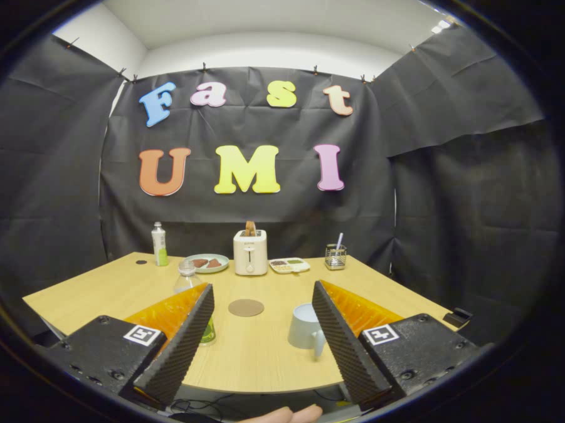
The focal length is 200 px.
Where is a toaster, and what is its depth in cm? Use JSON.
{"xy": [248, 245], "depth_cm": 73.7}
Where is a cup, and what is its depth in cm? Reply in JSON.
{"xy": [306, 336], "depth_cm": 28.5}
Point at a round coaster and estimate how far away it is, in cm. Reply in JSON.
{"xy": [244, 308], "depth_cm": 47.4}
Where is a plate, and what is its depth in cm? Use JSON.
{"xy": [222, 259], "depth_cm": 90.5}
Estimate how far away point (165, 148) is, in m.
1.032
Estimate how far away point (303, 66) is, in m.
1.123
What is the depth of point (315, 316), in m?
0.300
